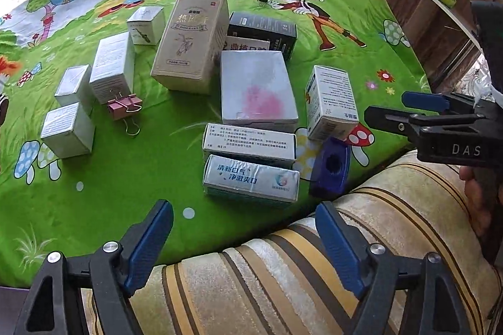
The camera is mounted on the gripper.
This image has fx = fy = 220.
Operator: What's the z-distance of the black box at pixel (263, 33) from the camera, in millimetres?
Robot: 237
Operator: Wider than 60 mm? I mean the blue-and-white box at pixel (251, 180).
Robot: nope
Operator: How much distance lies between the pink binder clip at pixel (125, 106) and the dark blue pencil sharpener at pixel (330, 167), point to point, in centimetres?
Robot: 19.2
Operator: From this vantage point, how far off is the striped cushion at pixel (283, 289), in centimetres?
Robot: 10.7
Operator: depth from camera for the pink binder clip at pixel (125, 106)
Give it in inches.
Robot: 7.2
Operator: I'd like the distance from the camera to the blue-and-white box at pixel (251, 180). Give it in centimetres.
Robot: 15.8
